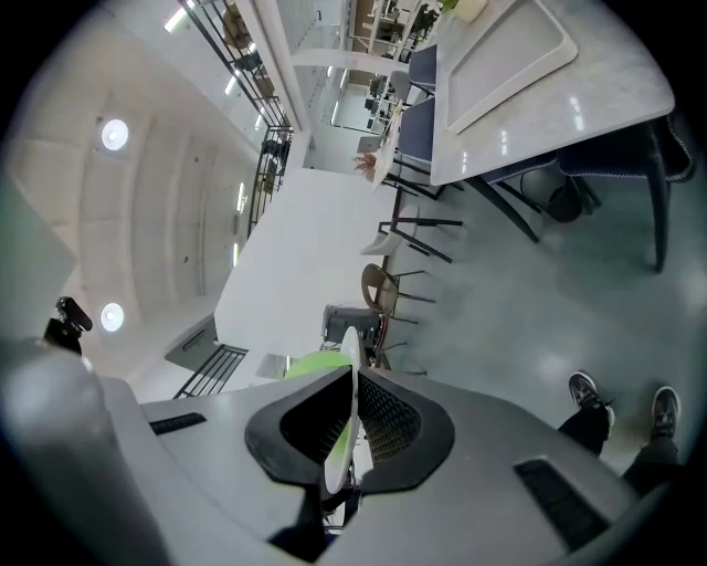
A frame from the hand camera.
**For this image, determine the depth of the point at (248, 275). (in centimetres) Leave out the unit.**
291

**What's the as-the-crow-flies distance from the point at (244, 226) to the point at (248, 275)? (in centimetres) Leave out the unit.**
459

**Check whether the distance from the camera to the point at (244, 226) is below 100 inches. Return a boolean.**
false

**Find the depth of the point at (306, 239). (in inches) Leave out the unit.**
111

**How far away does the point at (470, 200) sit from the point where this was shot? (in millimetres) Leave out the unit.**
1130

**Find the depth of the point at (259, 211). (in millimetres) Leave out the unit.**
4220

